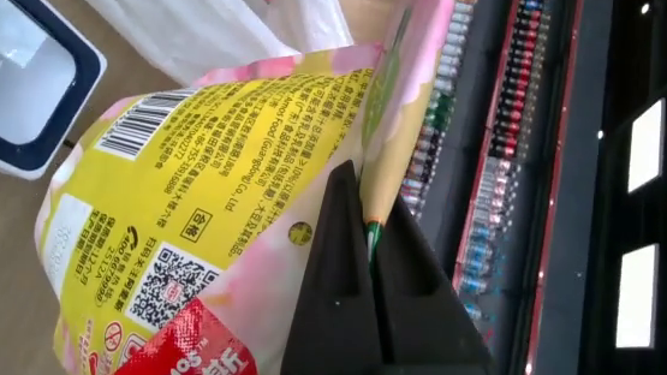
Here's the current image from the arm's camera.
Operator: I'd like to know which is nearer the camera: the scanner at column 0, row 79 or the bag at column 240, row 17. Reply in plain English.
Robot: Of the two, the scanner at column 0, row 79 and the bag at column 240, row 17, the one nearest the camera is the scanner.
Operator: Between the bag at column 240, row 17 and the surface at column 463, row 228, what's the distance? Reply in plain English.
Robot: Measured point to point, the bag at column 240, row 17 and the surface at column 463, row 228 are 66.7 in apart.
Operator: does the pouch at column 216, row 210 sit further than 6.9 in away from the lens
Robot: No
Operator: Depth to the surface at column 162, row 121, please. Reply in plain English.
Robot: Seen from the camera, the surface at column 162, row 121 lies at a depth of 5.4 in.
Operator: What is the depth value of the surface at column 135, row 25? Reply in plain English.
Robot: The distance from the camera to the surface at column 135, row 25 is 11.6 in.
Operator: depth from camera for the surface at column 583, row 220
Reply in plain English.
Robot: The distance from the camera to the surface at column 583, row 220 comes out to 70.8 in.
Operator: Estimate the distance from the camera to the surface at column 81, row 167. Reply in plain English.
Robot: In camera coordinates, the surface at column 81, row 167 has a depth of 5.5 in.
Operator: If you measured from the camera, how much farther would the surface at column 600, row 60 be than the surface at column 463, row 228? Reply in plain English.
Robot: The depth of the surface at column 600, row 60 exceeds that of the surface at column 463, row 228 by 11.5 in.
